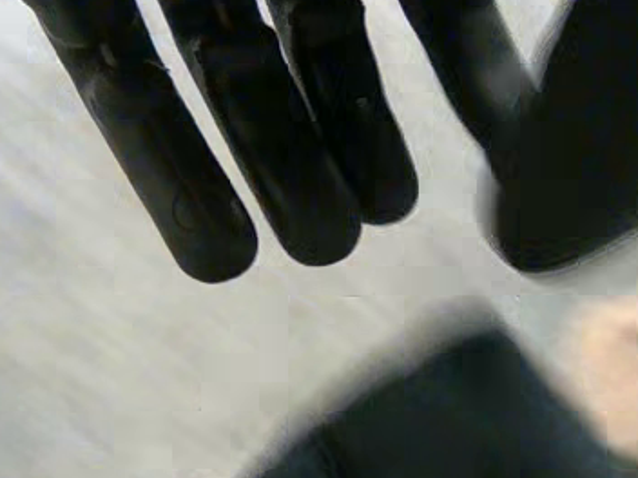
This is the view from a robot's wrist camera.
Q: Can you tell how far point column 412, row 335 is from the camera?
A: The depth is 73.8 centimeters.
Q: Let me know the depth of point column 374, row 239.
A: 74.1 centimeters.
Q: Is the gap between the camera and point column 515, row 317 smaller than 33 centimeters? Write 1 for yes and 0 for no.
A: 0
Q: Could you work out the distance between point column 515, row 317 and point column 374, row 239?
A: approx 18.9 centimeters
Q: What is the depth value of point column 287, row 420?
A: Estimated at 68.6 centimeters.
